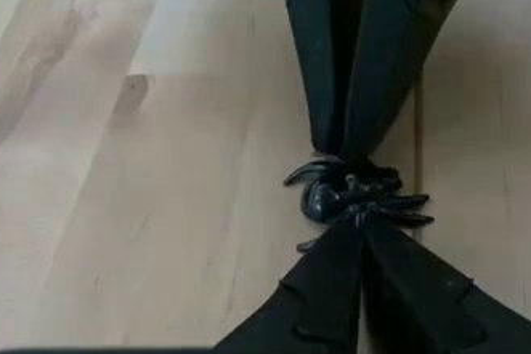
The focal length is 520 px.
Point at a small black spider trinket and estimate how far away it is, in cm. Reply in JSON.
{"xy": [350, 191], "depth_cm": 11.7}
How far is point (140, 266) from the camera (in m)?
0.120
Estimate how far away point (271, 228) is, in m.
0.119
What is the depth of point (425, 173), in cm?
11.8
